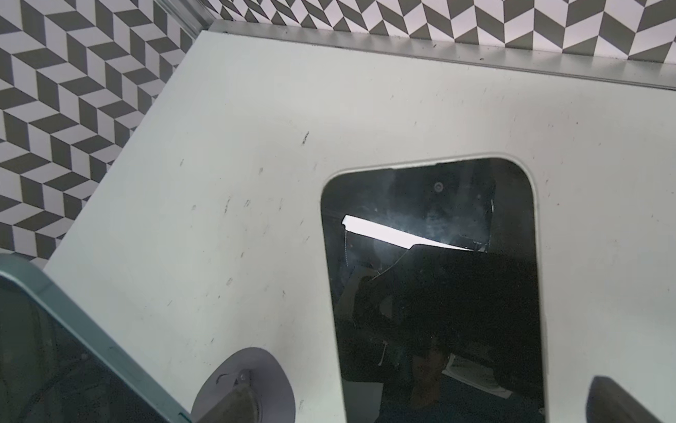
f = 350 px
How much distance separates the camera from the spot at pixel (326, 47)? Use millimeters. I'd say 389 mm.
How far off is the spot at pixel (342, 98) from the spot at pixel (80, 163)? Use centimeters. Best guess: 36.5 cm.
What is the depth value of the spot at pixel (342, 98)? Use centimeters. Roughly 34.5 cm.
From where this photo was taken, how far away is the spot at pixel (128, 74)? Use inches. Estimated at 20.7 in.
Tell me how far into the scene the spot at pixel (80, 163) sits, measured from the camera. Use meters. The depth is 0.512 m.
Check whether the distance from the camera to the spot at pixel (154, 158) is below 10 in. No
